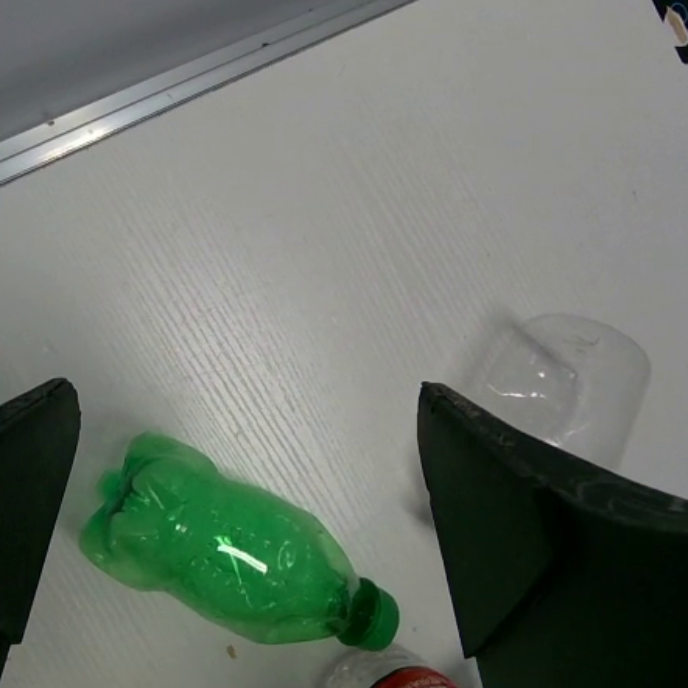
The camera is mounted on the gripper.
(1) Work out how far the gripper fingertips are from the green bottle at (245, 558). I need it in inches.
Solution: Around 5.3 inches
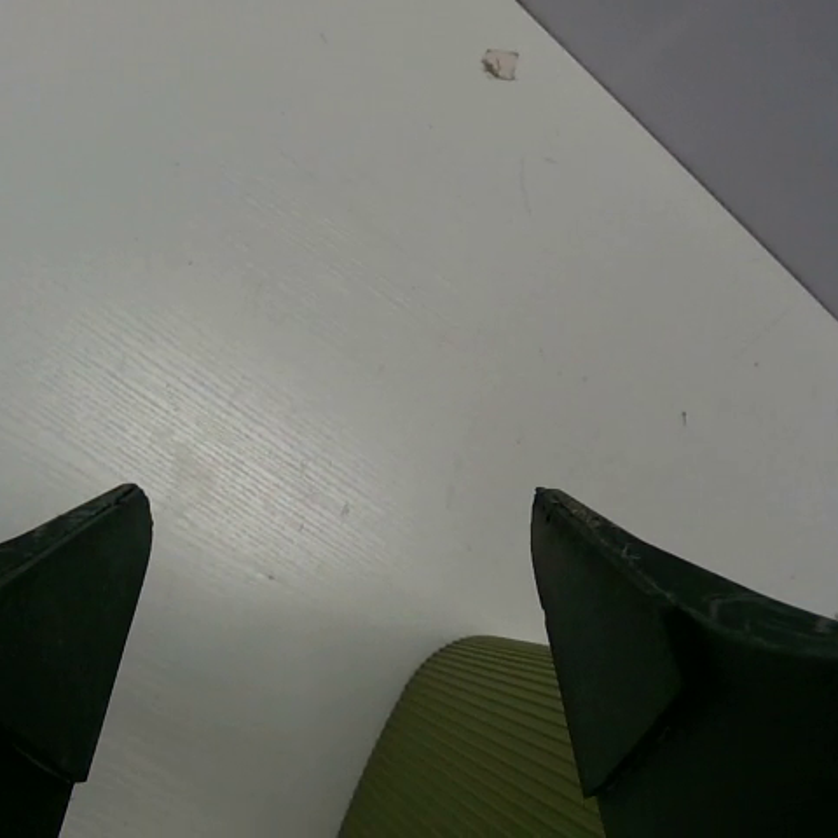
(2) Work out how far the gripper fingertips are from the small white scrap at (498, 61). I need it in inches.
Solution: Around 15.7 inches
